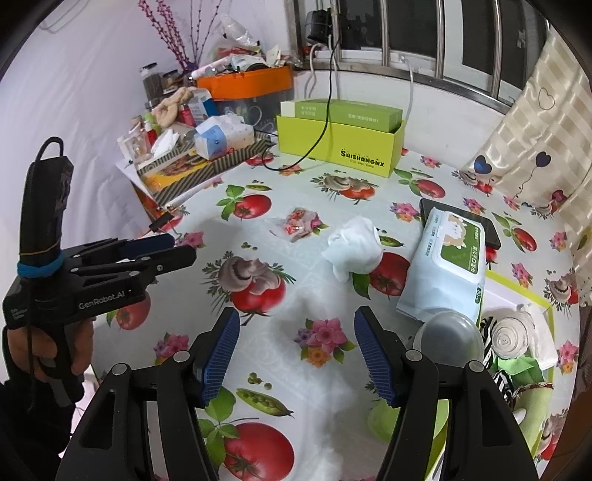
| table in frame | 1 |
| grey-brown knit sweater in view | 0 |
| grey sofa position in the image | Not in view |
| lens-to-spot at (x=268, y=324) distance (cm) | 24 |
